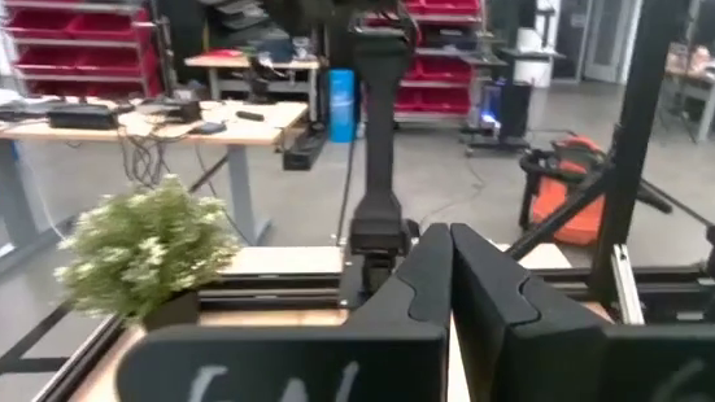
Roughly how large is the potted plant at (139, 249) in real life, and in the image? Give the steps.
True span ≈ 16.0 cm
Opposite edges: (81, 216), (201, 284)
Span in the image = √((201 − 81)² + (284 − 216)²) = 138 px
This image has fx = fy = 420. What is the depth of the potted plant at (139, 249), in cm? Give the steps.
Distance from the camera = focal length × true span / span in the image = 420 × 16.0 / 138 = 48.7 cm
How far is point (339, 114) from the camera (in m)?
4.231
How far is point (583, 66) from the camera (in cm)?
461.5
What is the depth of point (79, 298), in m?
0.484
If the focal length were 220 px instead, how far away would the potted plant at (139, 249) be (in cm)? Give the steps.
Distance from the camera = focal length × true span / span in the image = 220 × 16.0 / 138 = 25.5 cm
